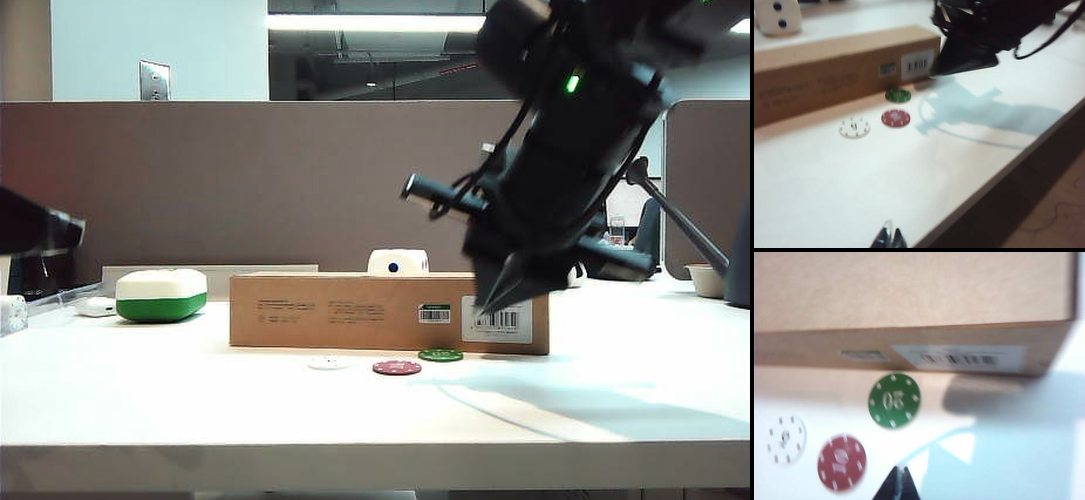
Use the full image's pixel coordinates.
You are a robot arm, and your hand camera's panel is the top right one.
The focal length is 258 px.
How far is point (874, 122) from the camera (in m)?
0.331
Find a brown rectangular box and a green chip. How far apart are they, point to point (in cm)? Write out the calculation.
Brown rectangular box: pixel (813, 61), depth ≈ 30.9 cm
Green chip: pixel (898, 94), depth ≈ 38.3 cm
Offset across the image ≈ 10.0 cm
Depth offset = 38.3 - 30.9 = 7.4 cm
Distance = sqrt(offset across the image^2 + depth offset^2) = sqrt(10.0^2 + 7.4^2) = 12.4 cm
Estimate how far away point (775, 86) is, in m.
0.298
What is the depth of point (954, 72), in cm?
31.7
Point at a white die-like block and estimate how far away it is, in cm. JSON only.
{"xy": [779, 14], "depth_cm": 51.5}
